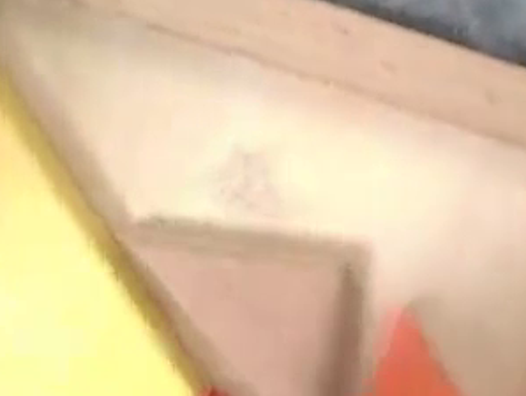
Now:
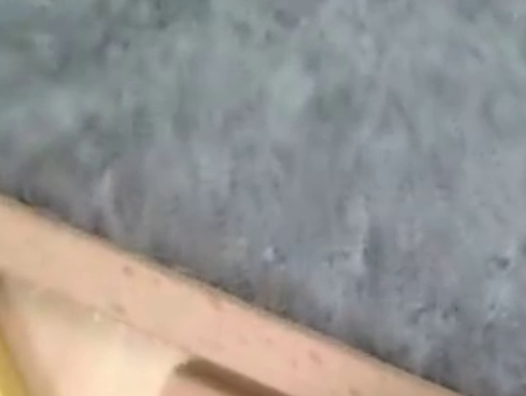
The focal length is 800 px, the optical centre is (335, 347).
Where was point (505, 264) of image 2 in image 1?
out of view
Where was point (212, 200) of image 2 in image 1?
out of view
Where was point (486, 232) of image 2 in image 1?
out of view
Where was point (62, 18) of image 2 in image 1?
out of view
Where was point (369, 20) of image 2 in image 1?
out of view
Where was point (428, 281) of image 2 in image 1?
out of view
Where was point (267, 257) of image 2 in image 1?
out of view
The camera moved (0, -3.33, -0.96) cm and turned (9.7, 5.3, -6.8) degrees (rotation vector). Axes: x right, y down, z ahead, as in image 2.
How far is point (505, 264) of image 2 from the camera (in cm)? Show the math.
Match in image 1: out of view, so can't triangulate
Depth ≈ 13.4 cm
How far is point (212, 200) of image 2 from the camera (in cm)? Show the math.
Match in image 1: out of view, so can't triangulate
Depth ≈ 13.0 cm
